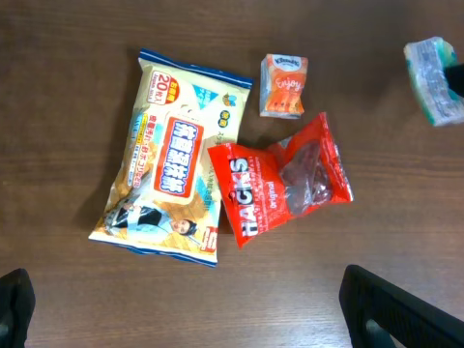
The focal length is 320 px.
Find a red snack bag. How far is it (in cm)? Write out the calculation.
Position in the image: (279, 182)
Opposite edges: (223, 198), (340, 158)
Apparent span = sqrt((340 - 223)^2 + (198 - 158)^2) = 124 px
Real span: about 12.3 cm
Depth = focal length * real span / apparent span = 320 * 12.3 / 124 = 31.7 cm
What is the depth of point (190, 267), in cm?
35.6
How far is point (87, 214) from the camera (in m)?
0.350
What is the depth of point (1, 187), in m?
0.342
